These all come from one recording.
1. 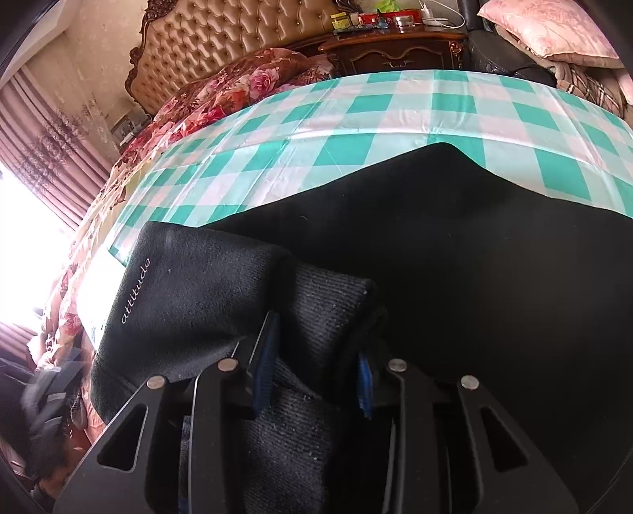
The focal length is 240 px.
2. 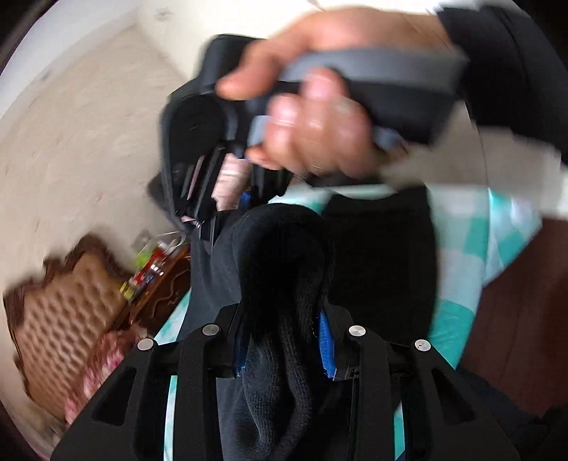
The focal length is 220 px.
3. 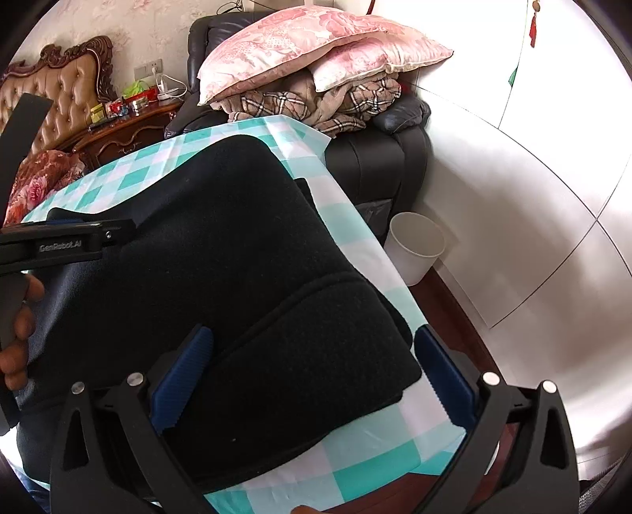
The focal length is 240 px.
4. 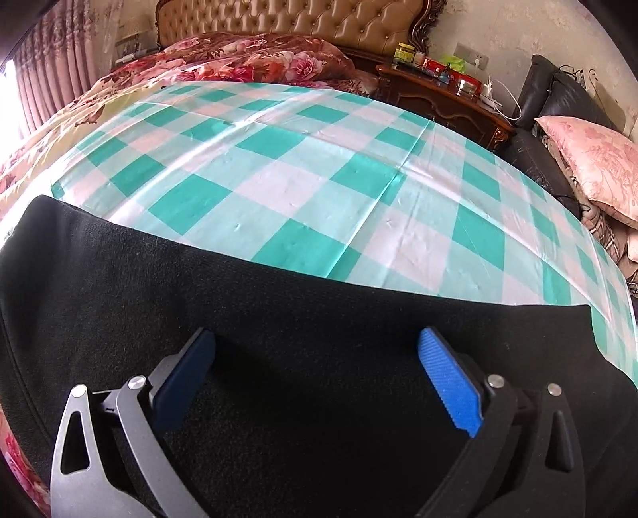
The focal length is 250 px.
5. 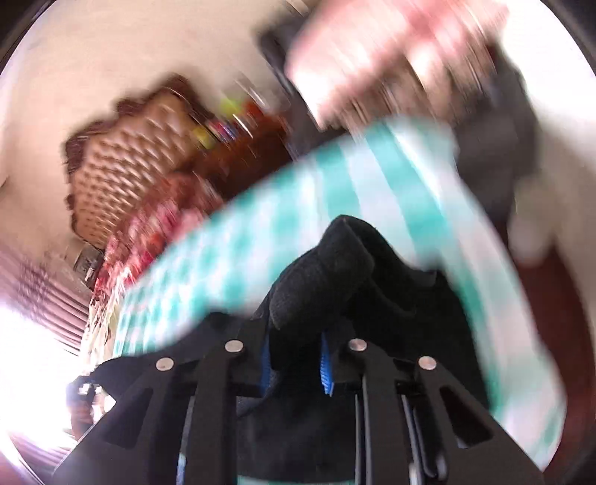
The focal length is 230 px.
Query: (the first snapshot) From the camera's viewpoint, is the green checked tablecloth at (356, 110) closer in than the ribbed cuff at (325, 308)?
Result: No
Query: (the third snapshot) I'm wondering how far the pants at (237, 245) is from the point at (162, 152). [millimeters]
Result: About 399 millimetres
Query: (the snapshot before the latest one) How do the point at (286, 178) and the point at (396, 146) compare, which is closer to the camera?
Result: The point at (286, 178)
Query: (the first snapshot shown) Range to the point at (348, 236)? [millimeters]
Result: About 155 millimetres
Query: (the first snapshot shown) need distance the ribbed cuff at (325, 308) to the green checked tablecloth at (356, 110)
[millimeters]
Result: About 283 millimetres
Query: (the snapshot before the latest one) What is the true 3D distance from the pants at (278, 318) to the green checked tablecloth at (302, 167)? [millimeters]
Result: About 148 millimetres
